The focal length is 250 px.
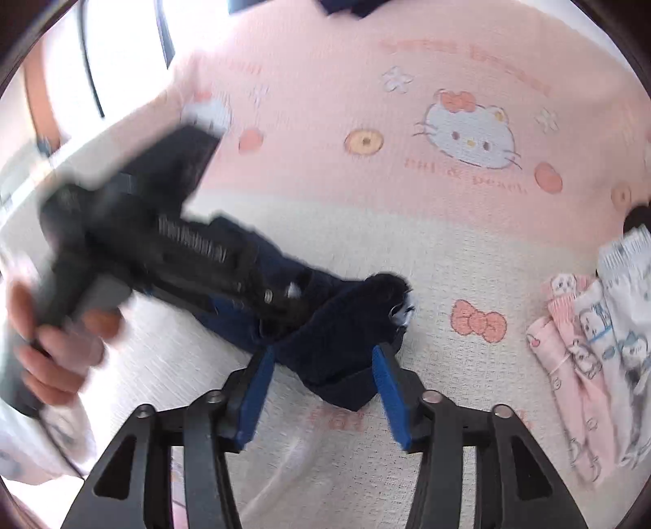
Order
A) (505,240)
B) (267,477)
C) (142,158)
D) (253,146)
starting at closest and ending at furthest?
(142,158) < (267,477) < (505,240) < (253,146)

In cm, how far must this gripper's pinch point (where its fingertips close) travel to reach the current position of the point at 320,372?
4.7

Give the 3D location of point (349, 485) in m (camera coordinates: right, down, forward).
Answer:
(0.017, 0.139, 0.127)

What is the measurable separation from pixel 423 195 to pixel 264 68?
403mm

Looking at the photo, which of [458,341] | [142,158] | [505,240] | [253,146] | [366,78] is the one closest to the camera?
[142,158]

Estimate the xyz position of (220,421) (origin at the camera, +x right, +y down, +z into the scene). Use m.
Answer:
(-0.033, 0.045, 0.065)

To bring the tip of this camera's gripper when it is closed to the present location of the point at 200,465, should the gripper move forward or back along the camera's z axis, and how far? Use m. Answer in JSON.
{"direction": "back", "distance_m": 0.085}

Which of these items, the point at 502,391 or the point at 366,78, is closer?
the point at 502,391

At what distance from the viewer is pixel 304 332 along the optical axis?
169 millimetres

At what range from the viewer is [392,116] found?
0.365m

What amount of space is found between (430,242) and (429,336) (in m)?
0.114

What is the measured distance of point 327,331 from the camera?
0.171m

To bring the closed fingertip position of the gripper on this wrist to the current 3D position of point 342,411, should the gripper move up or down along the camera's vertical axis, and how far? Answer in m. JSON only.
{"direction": "down", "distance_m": 0.058}

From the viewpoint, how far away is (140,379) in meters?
0.192

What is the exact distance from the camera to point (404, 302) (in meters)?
0.174

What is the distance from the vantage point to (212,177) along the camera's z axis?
0.450m

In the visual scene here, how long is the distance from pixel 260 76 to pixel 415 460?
61.8cm

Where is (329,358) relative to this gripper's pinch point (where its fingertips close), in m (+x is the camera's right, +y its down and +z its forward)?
(0.002, 0.018, 0.039)

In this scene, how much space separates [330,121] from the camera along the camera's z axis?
394 millimetres

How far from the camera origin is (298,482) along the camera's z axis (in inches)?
5.18

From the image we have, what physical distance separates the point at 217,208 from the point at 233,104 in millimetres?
269

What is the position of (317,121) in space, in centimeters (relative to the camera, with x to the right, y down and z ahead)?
(-1.4, -29.3, 40.1)

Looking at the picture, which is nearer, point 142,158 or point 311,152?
point 142,158

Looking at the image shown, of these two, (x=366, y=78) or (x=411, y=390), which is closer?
(x=411, y=390)

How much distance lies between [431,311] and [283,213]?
0.222 metres

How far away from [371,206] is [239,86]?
0.403 metres

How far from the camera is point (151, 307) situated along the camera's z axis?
250 mm
